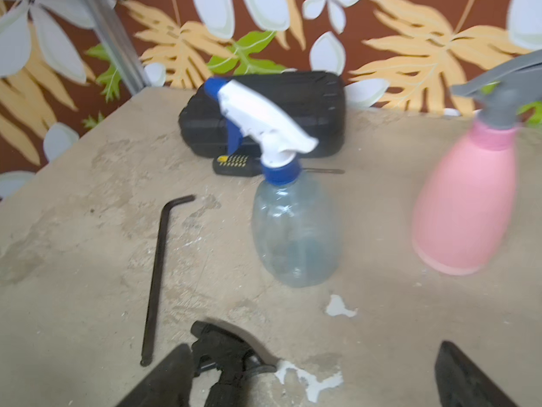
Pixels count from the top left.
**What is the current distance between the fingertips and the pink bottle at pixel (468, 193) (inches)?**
7.7in.

